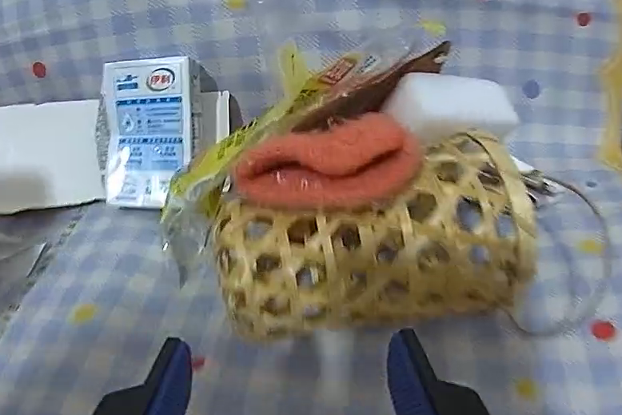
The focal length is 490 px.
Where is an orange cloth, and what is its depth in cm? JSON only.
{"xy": [356, 164], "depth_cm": 18.3}
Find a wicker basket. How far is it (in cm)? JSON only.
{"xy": [454, 247], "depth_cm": 19.4}
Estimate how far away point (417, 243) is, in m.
0.194
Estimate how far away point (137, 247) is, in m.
0.318
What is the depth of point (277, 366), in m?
0.230
